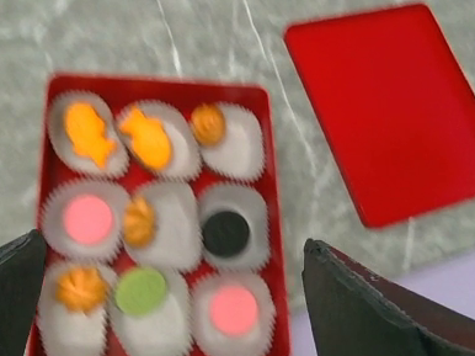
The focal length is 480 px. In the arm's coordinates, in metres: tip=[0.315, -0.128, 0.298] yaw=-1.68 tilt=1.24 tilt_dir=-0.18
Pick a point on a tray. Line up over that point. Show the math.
Tray: pixel (117, 91)
Going straight down, the gripper lands at: (117, 322)
Gap right in the picture: about -0.015 m
Gap up in the picture: about 0.204 m
Picture right, in the arm's axes = (cos(yaw), sin(yaw)) = (cos(-1.68), sin(-1.68)) = (-0.109, -0.994)
Picture up, in the arm's axes = (-sin(yaw), cos(yaw)) = (0.994, -0.109)
Move = gap right * picture right + gap up * picture up = -0.015 * (-0.109, -0.994) + 0.204 * (0.994, -0.109) = (0.204, -0.007) m
Target = tip + move = (0.315, -0.128) + (0.204, -0.007) = (0.519, -0.135) m
Length of the move = sqrt(0.204^2 + (-0.007)^2) = 0.204 m
Lined up already (within 0.02 m)? 0.204 >= 0.02, so no
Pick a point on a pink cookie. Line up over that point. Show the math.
Pink cookie: pixel (87, 217)
Going straight down, the gripper lands at: (117, 322)
Gap right in the picture: about -0.032 m
Gap up in the picture: about 0.090 m
Picture right, in the arm's axes = (cos(yaw), sin(yaw)) = (cos(-1.68), sin(-1.68)) = (-0.109, -0.994)
Picture up, in the arm's axes = (-sin(yaw), cos(yaw)) = (0.994, -0.109)
Move = gap right * picture right + gap up * picture up = -0.032 * (-0.109, -0.994) + 0.090 * (0.994, -0.109) = (0.093, 0.022) m
Target = tip + move = (0.315, -0.128) + (0.093, 0.022) = (0.408, -0.106) m
Length of the move = sqrt(0.093^2 + 0.022^2) = 0.096 m
Lined up already (within 0.02 m)? 0.096 >= 0.02, so no
